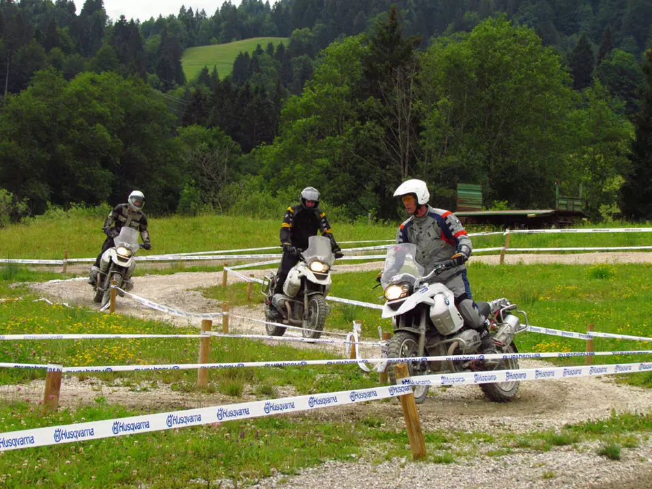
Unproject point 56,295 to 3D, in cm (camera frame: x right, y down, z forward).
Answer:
(-585, 110, 1727)

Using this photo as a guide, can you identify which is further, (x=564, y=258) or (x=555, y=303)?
(x=564, y=258)

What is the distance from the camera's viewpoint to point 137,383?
8.27 meters

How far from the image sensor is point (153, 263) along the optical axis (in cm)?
2534

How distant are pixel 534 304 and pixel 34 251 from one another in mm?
18044

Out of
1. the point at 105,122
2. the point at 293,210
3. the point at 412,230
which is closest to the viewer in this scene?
the point at 412,230

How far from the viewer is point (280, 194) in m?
55.2

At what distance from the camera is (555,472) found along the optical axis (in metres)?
5.77

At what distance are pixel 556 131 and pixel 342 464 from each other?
63.4 metres

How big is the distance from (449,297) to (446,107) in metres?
52.3

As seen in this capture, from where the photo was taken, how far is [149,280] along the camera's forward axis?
21.6 metres

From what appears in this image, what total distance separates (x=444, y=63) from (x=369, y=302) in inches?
1897

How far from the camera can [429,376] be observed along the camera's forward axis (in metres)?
6.28

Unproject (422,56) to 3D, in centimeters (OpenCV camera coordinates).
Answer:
(710, -1378, 5838)

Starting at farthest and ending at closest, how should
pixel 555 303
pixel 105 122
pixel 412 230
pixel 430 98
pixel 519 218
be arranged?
pixel 105 122 > pixel 430 98 > pixel 519 218 > pixel 555 303 > pixel 412 230

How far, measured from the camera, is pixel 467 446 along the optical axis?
6453 mm

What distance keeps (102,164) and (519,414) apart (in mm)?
73363

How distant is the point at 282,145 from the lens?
231 ft

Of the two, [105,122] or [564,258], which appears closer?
[564,258]

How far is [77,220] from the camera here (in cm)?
3438

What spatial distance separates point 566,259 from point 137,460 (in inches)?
783

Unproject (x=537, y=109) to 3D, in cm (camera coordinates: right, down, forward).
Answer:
(1700, -1083, 6397)

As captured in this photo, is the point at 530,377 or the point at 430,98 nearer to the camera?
the point at 530,377
